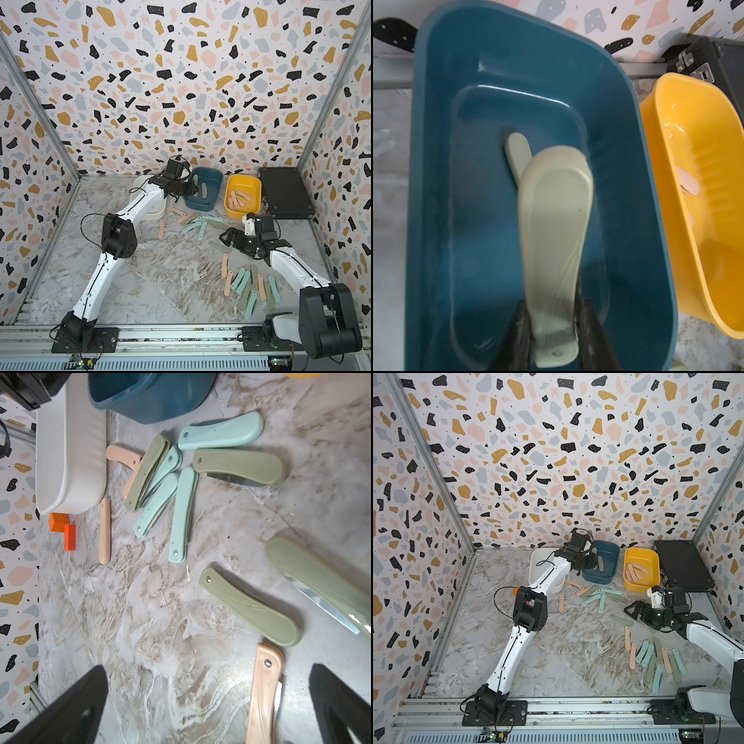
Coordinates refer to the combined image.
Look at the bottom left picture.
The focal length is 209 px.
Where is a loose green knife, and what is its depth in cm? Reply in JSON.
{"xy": [250, 611], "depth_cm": 16.7}
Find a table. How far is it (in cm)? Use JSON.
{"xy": [141, 629], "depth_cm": 27.8}
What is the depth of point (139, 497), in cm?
25.9
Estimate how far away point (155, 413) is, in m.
0.227
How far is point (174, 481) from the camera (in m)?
0.230
